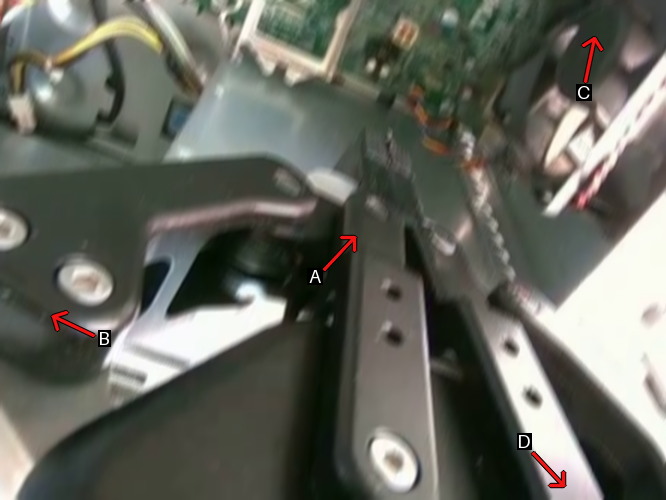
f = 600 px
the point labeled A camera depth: 10.8 centimeters
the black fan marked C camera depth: 20.3 centimeters
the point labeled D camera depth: 7.2 centimeters
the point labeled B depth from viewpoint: 6.7 centimeters
